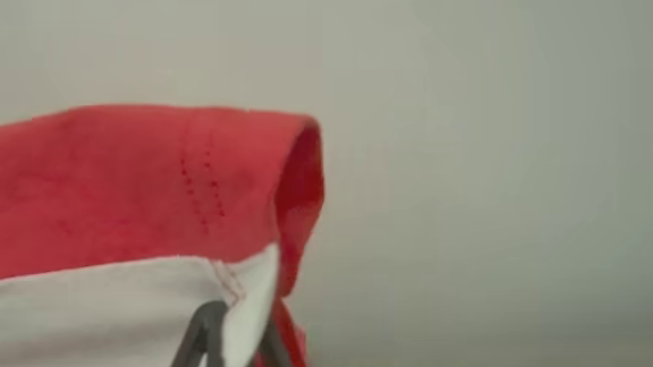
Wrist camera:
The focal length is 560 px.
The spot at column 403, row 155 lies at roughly 0.361 m from the camera.
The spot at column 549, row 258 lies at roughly 0.371 m from the camera.
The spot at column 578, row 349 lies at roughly 0.215 m from the camera.
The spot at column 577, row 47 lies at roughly 0.335 m from the camera.
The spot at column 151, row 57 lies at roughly 0.348 m from the camera.
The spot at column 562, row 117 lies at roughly 0.348 m from the camera.
